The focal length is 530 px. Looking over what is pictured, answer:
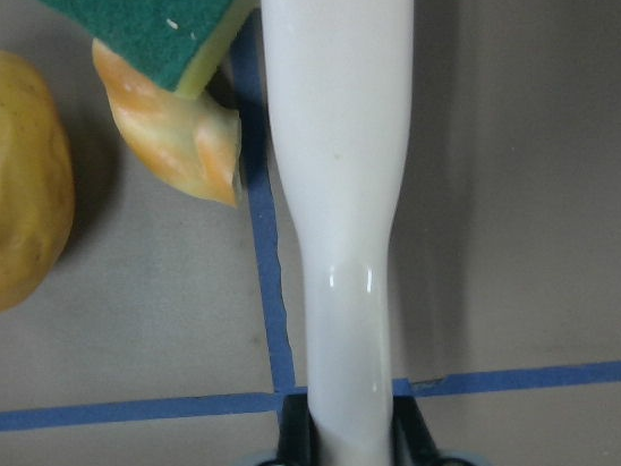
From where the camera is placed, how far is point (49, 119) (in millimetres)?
175

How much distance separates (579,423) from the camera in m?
0.233

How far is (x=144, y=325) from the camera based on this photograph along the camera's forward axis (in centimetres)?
22.6

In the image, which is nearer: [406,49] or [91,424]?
[406,49]

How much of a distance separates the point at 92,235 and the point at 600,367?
0.223 meters

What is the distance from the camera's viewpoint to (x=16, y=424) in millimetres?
240

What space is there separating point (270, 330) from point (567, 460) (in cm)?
14.8

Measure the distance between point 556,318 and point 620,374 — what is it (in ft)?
0.132

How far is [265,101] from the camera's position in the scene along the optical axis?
0.202 m

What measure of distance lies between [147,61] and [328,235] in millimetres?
81

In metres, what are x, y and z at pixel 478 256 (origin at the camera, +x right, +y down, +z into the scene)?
(0.069, 0.010, 0.215)

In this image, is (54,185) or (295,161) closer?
(295,161)

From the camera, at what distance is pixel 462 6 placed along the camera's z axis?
192 millimetres

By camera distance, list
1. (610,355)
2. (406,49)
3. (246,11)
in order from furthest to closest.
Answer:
(610,355), (246,11), (406,49)

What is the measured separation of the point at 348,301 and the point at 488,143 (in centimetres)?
9.9

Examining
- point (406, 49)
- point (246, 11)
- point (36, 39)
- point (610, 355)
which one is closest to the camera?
point (406, 49)

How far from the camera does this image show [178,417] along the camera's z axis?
23.7 cm

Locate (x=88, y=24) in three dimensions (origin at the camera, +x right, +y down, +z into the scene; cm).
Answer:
(-6.9, -6.5, 16.5)

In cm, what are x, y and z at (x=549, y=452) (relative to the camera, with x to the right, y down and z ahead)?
(10.8, 10.0, 23.7)

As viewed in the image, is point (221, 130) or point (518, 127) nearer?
point (221, 130)

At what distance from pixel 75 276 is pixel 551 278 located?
7.82 inches

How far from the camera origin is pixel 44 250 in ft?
0.592

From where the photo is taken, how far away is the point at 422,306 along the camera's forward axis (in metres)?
0.221
